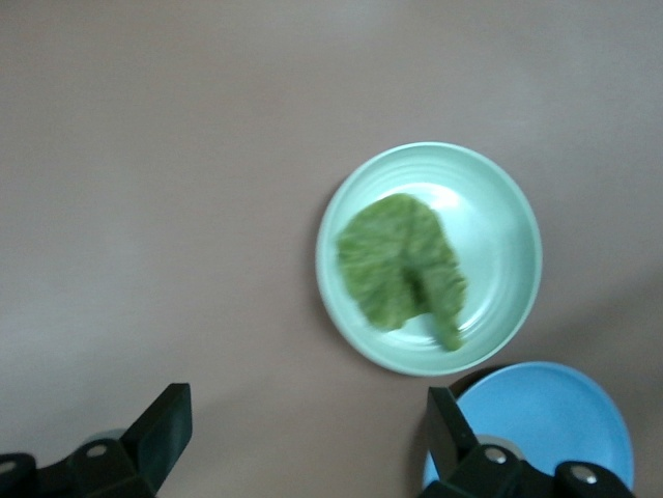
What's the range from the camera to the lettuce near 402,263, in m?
~0.34 m
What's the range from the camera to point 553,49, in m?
~0.39 m
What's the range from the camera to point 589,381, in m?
~0.36 m
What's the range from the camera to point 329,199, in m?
~0.35 m
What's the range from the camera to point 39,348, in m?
~0.32 m
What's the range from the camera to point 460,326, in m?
~0.35 m
